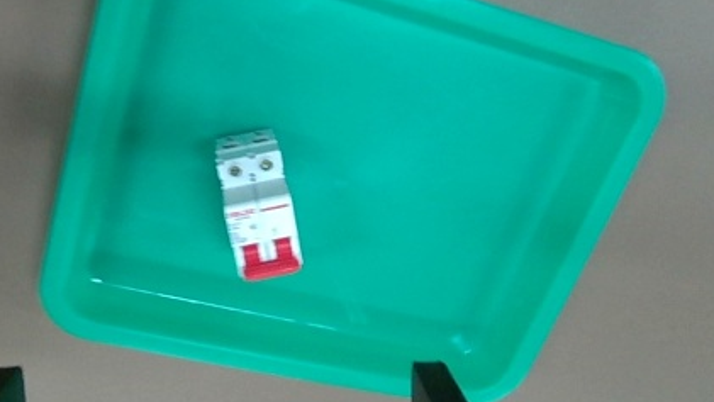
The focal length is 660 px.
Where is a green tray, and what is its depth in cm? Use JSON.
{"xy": [463, 138], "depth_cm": 41.2}
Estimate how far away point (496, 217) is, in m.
0.434
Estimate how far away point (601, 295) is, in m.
0.465
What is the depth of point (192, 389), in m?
0.461
